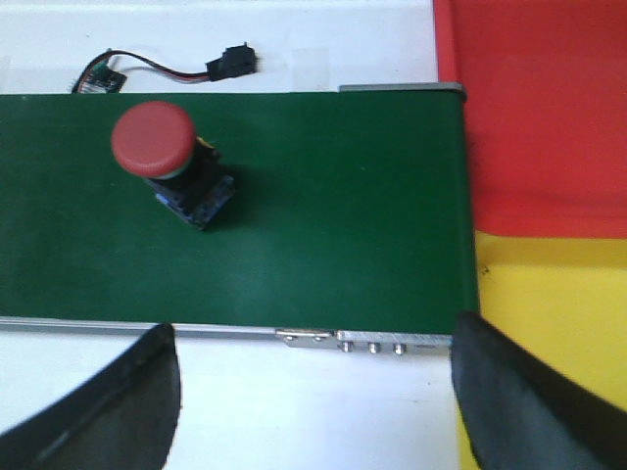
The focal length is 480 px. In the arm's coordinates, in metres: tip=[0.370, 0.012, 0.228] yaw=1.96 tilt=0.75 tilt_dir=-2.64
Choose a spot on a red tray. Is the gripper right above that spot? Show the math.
Red tray: pixel (541, 64)
Going straight down, the gripper lands at: (356, 395)
Error right in the picture ≈ 0.156 m
Error up in the picture ≈ 0.241 m
Picture right, in the arm's axes = (cos(yaw), sin(yaw)) = (cos(1.96), sin(1.96)) = (-0.379, 0.925)
Picture up, in the arm's axes = (-sin(yaw), cos(yaw)) = (-0.925, -0.379)
Move = error right × picture right + error up × picture up = 0.156 × (-0.379, 0.925) + 0.241 × (-0.925, -0.379) = (-0.282, 0.053) m
New position = tip + move = (0.370, 0.012) + (-0.282, 0.053) = (0.088, 0.065) m
Distance to move = √((-0.282)² + 0.053²) = 0.287 m
Lined up (within 0.02 m)? 0.287 ≥ 0.02, so no
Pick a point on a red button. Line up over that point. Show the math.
Red button: pixel (153, 137)
Going straight down, the gripper lands at: (356, 395)
Error right in the picture ≈ -0.078 m
Error up in the picture ≈ 0.102 m
Picture right, in the arm's axes = (cos(yaw), sin(yaw)) = (cos(1.96), sin(1.96)) = (-0.379, 0.925)
Picture up, in the arm's axes = (-sin(yaw), cos(yaw)) = (-0.925, -0.379)
Move = error right × picture right + error up × picture up = -0.078 × (-0.379, 0.925) + 0.102 × (-0.925, -0.379) = (-0.065, -0.111) m
New position = tip + move = (0.370, 0.012) + (-0.065, -0.111) = (0.305, -0.099) m
Distance to move = √((-0.065)² + (-0.111)²) = 0.129 m
Lined up to begin with (within 0.02 m)? 0.129 ≥ 0.02, so no
